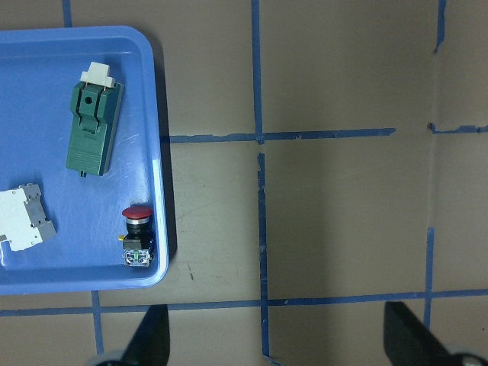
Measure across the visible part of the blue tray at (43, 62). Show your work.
Real size ~ 33.2 cm
Edges: (73, 28), (84, 290)
Size in the image = sqrt((84 - 73)**2 + (290 - 28)**2) = 262 px
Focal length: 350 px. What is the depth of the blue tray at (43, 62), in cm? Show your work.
Depth = focal length * real size / size in the image = 350 * 33.2 / 262 = 44.4 cm
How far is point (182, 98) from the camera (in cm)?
46.5
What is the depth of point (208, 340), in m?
0.515
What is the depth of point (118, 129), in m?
0.467
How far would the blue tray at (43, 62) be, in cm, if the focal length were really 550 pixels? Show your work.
Depth = focal length * real size / size in the image = 550 * 33.2 / 262 = 69.7 cm
